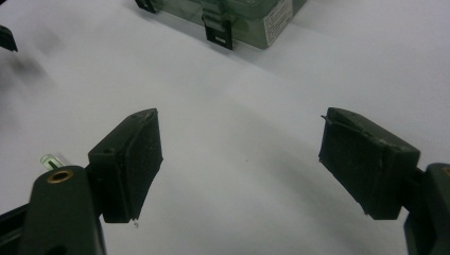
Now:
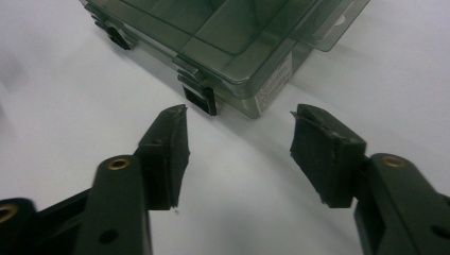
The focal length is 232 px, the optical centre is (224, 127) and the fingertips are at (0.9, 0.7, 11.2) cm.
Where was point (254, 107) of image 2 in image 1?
[263, 33]
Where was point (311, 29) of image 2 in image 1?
out of view
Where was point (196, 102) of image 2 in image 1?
[216, 40]
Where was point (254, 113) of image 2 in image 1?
[262, 40]
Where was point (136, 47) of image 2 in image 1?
[160, 11]
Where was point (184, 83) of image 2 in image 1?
[207, 20]
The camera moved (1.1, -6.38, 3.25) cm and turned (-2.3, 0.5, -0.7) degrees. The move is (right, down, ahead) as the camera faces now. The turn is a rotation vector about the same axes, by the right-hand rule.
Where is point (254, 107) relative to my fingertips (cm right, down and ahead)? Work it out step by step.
Match in image 1: (263, 33)
Lens distortion: small
Without the rotation = (263, 33) rotated by (2.3, -0.5, 0.7) degrees = (263, 23)
Disparity in y = 23 − 107 = -84 px
Pixels from centre = 23 − 127 = -104 px
Depth = (focal length × move down − pixels from centre × move ahead) ÷ disparity = (232 × (-6.38) − (-104) × 3.25) ÷ (-84) = (-1480.16 − (-338)) ÷ (-84) = -1142.16 ÷ (-84) = 13.6 cm
Right of the camera = (x − centre x) × depth ÷ focal length = (254 − 224) × 13.6 ÷ 232 = 1.8 cm
Down from the camera = (y − centre y) × depth ÷ focal length = (107 − 127) × 13.6 ÷ 232 = -1.2 cm
From the fingertips = (right, down, depth) − fingertips = (1.8, -1.2, 13.6) − (0.9, 0.7, 11.2) = (0.9, -1.9, 2.4) cm
Between the fingers? no
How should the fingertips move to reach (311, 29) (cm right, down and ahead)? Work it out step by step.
Match in image 1: out of view, so can't triangulate
Depth by eye ≈ 12.3 cm
Right of the camera = (x − centre x) × depth ÷ focal length = (311 − 224) × 12.3 ÷ 232 = 4.6 cm
Down from the camera = (y − centre y) × depth ÷ focal length = (29 − 127) × 12.3 ÷ 232 = -5.2 cm
From the fingertips = (right, down, depth) − fingertips = (4.6, -5.2, 12.3) − (0.9, 0.7, 11.2) = (3.7, -5.9, 1.1) cm
Between the fingers? no
